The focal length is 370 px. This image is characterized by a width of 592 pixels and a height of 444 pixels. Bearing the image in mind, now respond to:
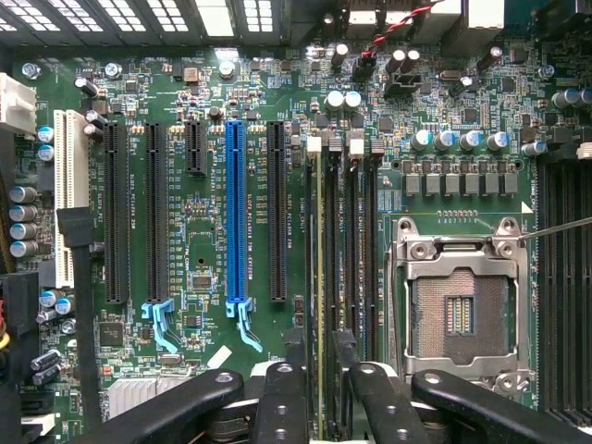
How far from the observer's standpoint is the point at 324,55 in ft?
0.626

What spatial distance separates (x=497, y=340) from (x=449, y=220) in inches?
2.70

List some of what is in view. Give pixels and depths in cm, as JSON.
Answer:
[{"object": "empty processor socket", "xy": [461, 310], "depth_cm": 19.2}, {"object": "motherboard", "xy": [194, 212], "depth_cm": 18.9}]

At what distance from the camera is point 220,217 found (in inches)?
7.47

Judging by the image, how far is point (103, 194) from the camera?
0.615 ft

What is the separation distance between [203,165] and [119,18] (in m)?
0.075

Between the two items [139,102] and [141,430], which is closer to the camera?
[141,430]

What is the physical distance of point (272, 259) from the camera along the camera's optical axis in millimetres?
187

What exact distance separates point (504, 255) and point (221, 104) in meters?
0.167

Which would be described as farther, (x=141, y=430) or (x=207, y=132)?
(x=207, y=132)

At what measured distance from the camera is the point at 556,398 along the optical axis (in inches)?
7.56

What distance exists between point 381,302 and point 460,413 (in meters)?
0.102

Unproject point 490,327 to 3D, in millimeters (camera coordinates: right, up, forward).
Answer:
(104, -54, 191)

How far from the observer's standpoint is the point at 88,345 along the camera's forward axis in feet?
0.591

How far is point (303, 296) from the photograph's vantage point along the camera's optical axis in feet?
0.625

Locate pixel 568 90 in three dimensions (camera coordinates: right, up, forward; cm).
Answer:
(14.3, 7.1, 18.8)

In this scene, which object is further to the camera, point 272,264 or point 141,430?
point 272,264

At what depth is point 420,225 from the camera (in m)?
0.192
